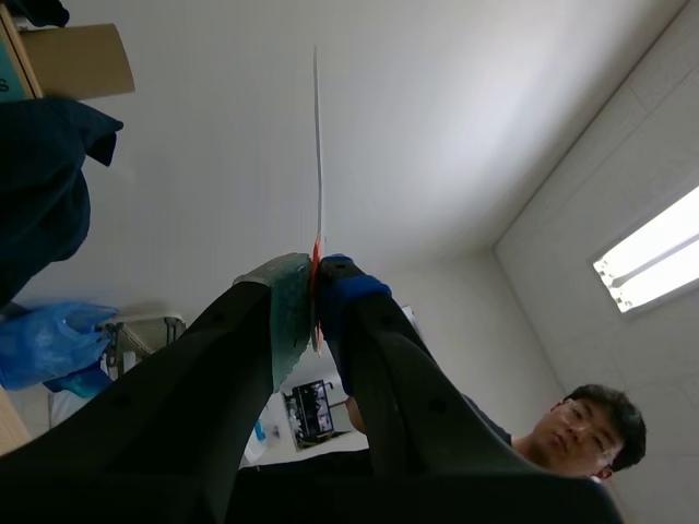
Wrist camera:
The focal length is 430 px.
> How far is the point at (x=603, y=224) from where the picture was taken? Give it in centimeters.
178.2cm
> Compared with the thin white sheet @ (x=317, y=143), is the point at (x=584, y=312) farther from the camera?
yep
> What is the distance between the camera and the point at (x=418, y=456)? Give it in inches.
2.3in
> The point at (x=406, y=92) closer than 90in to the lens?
yep
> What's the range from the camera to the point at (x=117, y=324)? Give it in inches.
71.5in
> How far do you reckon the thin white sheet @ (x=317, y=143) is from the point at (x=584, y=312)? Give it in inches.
61.1in
